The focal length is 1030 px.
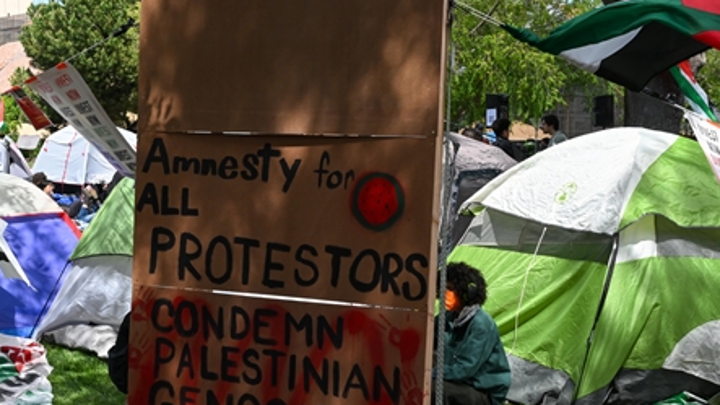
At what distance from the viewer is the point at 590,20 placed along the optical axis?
5.12m

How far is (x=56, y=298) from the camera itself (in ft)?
28.1

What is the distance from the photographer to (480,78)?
29213 millimetres

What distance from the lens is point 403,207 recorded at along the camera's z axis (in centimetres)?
382

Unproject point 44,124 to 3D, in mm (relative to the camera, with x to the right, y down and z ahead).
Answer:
(-4626, -1147, 14792)

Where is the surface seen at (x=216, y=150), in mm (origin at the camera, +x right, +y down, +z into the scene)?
(-581, -211, 4135)

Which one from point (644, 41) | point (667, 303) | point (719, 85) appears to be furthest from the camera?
point (719, 85)

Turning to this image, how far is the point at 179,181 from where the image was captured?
13.8 feet

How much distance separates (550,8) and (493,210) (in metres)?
22.1

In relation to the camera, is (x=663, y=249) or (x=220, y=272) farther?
(x=663, y=249)

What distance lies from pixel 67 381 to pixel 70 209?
22.7 ft

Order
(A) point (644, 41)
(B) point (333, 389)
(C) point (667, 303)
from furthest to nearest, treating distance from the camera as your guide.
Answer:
(C) point (667, 303) > (A) point (644, 41) > (B) point (333, 389)

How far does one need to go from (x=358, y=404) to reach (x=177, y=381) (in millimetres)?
792

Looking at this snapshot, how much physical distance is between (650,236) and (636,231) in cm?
10

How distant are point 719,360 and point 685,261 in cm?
67

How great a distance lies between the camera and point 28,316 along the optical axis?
8552mm

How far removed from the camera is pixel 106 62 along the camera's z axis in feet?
138

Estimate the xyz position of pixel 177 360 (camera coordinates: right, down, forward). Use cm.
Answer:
(-75, 65, 419)

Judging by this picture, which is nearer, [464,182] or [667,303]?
[667,303]

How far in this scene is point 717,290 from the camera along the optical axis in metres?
6.90

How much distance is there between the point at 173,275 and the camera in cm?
421

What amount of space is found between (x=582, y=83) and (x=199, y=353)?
29.3 m

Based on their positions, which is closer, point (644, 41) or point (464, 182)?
point (644, 41)
